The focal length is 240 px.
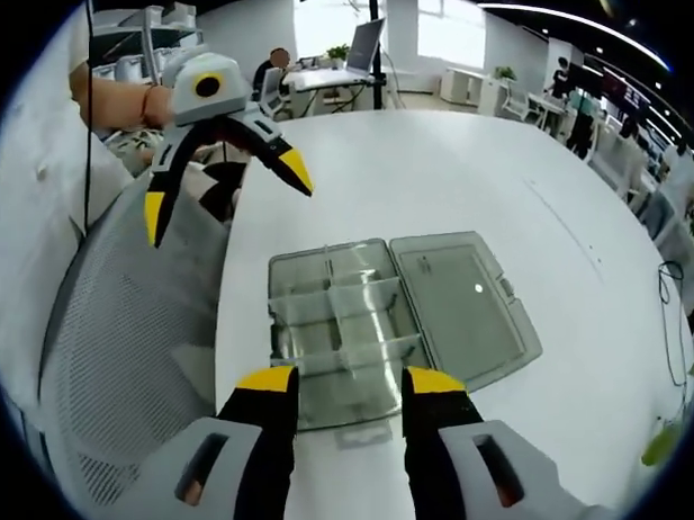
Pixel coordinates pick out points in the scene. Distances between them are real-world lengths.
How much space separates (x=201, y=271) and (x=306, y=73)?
262.7 centimetres

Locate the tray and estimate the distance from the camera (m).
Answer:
[333, 326], 0.226 m

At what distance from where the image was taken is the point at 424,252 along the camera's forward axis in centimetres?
24.4

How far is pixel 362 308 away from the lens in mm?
230

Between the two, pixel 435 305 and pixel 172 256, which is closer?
pixel 435 305

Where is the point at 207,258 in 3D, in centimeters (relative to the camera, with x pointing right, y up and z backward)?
(-18.9, 0.3, -28.3)

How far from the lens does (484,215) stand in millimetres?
320

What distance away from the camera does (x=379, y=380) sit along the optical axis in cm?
18.8

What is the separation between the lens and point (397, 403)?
0.172 m

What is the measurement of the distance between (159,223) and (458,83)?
497.1cm

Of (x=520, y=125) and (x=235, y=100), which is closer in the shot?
(x=235, y=100)

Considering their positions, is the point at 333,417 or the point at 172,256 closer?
the point at 333,417

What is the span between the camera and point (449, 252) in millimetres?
244

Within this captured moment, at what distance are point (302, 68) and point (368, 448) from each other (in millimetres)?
3554

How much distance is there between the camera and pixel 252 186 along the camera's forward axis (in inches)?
15.97

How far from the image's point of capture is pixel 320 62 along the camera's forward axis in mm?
2239

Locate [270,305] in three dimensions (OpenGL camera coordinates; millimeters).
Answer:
(-65, -38, -191)

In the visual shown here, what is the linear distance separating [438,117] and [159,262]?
81.7 cm
